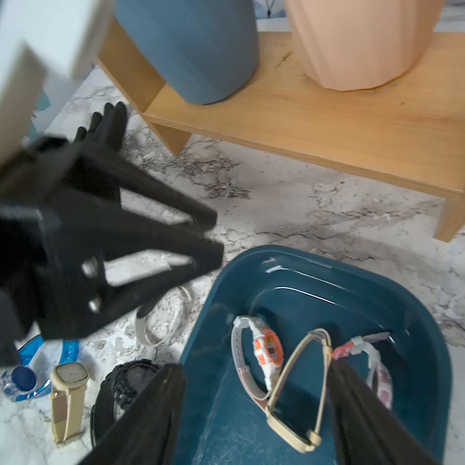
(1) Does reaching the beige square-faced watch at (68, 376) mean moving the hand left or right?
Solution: left
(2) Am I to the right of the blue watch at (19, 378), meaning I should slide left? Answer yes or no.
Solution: yes
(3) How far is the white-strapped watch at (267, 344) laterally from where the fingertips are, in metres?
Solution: 0.016 metres to the right
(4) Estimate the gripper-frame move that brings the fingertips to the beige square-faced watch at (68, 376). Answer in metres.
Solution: 0.190 metres to the left / 0.165 metres down / 0.118 metres forward
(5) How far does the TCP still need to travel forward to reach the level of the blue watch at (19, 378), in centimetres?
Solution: about 12.9 centimetres
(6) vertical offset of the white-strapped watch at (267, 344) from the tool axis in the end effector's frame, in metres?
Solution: 0.088 metres down
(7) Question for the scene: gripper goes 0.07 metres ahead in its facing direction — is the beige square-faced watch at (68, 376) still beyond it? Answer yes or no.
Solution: yes
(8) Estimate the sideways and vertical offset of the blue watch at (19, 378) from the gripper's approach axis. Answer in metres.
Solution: 0.260 metres to the left / 0.184 metres down
